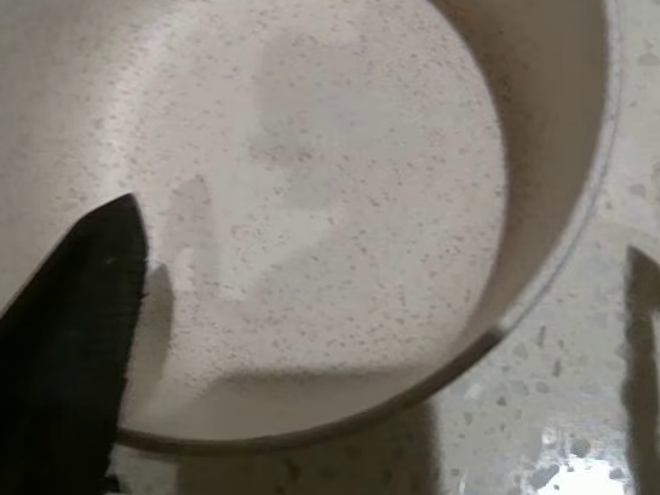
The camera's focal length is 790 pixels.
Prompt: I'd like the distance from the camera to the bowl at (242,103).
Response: roughly 0.186 m

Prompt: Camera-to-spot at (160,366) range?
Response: roughly 0.168 m

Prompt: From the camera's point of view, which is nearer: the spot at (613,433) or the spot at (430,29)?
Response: the spot at (613,433)

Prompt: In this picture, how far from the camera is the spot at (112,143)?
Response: roughly 0.184 m

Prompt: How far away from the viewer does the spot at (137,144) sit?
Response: roughly 0.185 m

